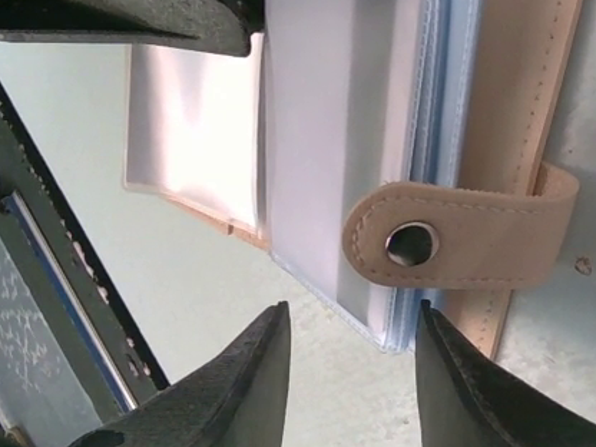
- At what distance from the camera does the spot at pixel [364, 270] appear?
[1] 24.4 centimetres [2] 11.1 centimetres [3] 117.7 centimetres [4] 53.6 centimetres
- [2] 11.1 centimetres
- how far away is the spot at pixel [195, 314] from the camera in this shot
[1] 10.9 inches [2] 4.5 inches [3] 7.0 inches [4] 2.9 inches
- [1] 10.9 inches
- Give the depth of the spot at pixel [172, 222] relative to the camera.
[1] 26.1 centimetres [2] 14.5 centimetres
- [1] 26.1 centimetres
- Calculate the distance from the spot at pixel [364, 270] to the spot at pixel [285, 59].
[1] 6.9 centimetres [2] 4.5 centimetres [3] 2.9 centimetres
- [1] 6.9 centimetres
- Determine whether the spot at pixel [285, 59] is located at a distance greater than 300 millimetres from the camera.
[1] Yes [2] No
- [2] No
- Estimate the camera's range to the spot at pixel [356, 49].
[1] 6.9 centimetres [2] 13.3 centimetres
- [2] 13.3 centimetres
